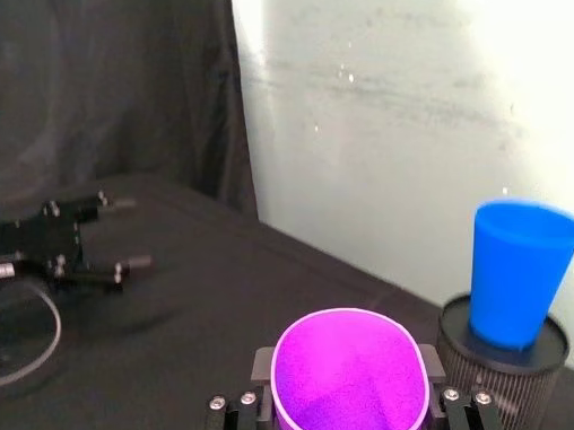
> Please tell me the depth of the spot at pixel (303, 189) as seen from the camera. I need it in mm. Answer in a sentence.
In camera coordinates, the spot at pixel (303, 189) has a depth of 1030 millimeters.
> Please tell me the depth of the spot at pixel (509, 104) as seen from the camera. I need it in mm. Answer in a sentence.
In camera coordinates, the spot at pixel (509, 104) has a depth of 647 millimeters.
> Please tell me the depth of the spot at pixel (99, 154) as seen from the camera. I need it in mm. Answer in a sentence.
In camera coordinates, the spot at pixel (99, 154) has a depth of 848 millimeters.
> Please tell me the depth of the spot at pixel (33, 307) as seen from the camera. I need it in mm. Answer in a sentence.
In camera coordinates, the spot at pixel (33, 307) has a depth of 488 millimeters.
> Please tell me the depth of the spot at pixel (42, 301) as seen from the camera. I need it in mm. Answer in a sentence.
In camera coordinates, the spot at pixel (42, 301) has a depth of 496 millimeters.
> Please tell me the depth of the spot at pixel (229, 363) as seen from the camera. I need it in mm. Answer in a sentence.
In camera coordinates, the spot at pixel (229, 363) has a depth of 406 millimeters.
